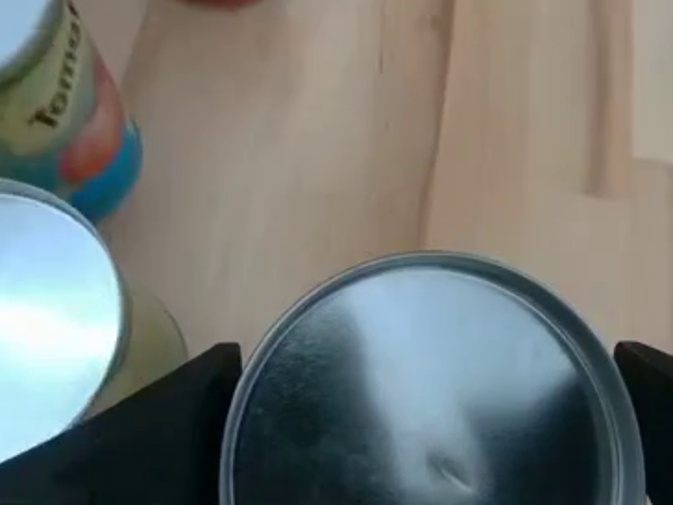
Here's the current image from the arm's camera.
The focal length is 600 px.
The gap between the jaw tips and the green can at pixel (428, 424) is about two centimetres.
